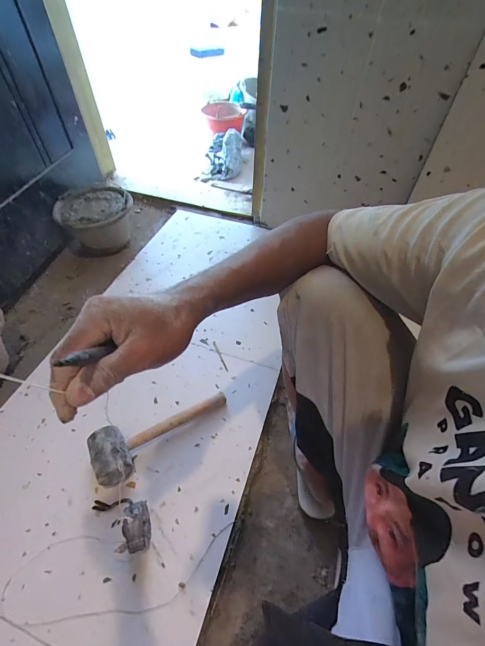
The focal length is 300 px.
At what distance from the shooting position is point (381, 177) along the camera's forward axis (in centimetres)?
88.1

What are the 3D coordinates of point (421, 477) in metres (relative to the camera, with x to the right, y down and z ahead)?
(0.135, 0.117, 0.226)

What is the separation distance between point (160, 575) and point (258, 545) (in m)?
0.183

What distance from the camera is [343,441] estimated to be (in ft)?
1.155

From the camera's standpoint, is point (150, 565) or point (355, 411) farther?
point (150, 565)

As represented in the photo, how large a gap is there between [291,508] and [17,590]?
503 mm

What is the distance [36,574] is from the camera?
52.6cm

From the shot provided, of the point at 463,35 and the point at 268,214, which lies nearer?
the point at 463,35

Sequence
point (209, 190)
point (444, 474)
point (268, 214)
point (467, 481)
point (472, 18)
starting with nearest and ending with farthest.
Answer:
point (467, 481) → point (444, 474) → point (472, 18) → point (268, 214) → point (209, 190)

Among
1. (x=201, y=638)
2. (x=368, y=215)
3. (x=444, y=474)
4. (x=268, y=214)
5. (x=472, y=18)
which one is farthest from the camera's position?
(x=268, y=214)

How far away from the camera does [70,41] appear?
1074mm

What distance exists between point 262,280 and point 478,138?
74.1 cm

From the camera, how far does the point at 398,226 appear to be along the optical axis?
28.3cm

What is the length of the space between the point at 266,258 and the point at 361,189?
75.8 centimetres

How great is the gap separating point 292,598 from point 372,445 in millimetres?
403

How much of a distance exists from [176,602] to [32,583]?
0.252 m

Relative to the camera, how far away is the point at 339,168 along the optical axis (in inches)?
35.48

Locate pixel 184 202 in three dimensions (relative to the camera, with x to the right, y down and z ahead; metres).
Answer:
(-0.264, -0.549, 1.364)

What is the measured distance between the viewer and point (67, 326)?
0.902m

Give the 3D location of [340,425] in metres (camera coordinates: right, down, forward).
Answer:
(0.116, 0.122, 0.355)

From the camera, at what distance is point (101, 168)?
130.5cm

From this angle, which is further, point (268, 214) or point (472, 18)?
point (268, 214)

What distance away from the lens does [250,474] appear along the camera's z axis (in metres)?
0.645
